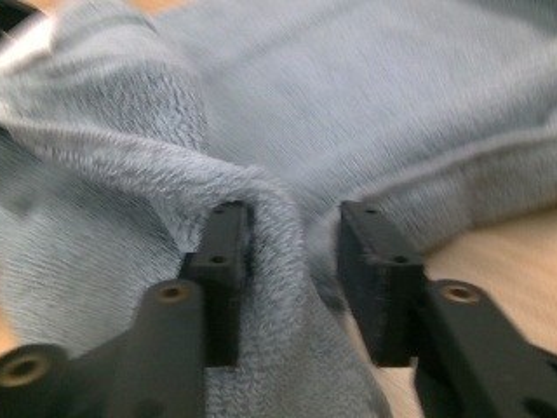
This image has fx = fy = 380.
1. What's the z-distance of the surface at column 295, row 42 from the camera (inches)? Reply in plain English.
The range from the camera to the surface at column 295, row 42 is 9.1 inches.
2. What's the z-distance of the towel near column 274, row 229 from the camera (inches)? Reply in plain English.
The range from the camera to the towel near column 274, row 229 is 3.8 inches.
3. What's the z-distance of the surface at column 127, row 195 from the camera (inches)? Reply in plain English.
The range from the camera to the surface at column 127, row 195 is 5.1 inches.
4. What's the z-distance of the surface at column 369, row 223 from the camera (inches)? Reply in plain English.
The range from the camera to the surface at column 369, row 223 is 3.6 inches.
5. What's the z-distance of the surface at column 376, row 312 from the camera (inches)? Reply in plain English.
The range from the camera to the surface at column 376, row 312 is 3.0 inches.
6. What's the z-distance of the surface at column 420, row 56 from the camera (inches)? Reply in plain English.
The range from the camera to the surface at column 420, row 56 is 8.1 inches.
